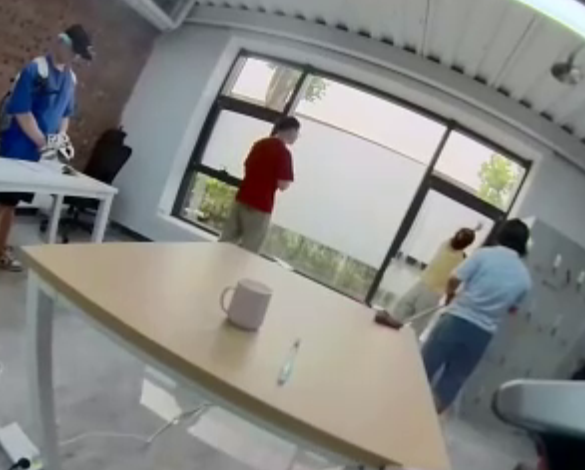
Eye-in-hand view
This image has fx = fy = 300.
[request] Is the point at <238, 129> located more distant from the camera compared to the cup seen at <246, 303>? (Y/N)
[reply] Y.
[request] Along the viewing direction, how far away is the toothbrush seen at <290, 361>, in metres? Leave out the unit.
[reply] 0.548
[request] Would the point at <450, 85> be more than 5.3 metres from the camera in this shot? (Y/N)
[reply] N.
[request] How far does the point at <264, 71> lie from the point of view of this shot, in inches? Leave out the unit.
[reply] 136.6
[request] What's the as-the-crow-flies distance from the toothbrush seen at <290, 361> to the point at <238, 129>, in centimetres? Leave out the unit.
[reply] 333.7
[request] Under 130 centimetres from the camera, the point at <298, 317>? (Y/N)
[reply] Y.
